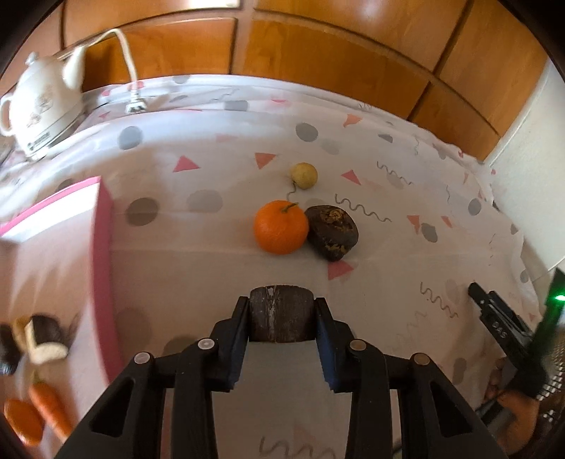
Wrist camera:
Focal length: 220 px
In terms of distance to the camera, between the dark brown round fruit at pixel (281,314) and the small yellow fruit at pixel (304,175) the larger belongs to the small yellow fruit.
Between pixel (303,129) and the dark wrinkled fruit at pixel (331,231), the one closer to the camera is the dark wrinkled fruit at pixel (331,231).
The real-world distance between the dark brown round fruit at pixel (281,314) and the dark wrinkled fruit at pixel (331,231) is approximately 8.5 cm.
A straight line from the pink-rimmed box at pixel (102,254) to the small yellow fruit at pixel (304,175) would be 18.1 cm long.
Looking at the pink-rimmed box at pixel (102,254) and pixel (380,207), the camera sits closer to the pink-rimmed box at pixel (102,254).
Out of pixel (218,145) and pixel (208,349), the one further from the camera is pixel (218,145).
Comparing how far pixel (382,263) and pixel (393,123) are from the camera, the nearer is pixel (382,263).
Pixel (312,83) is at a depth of 31.4 cm.
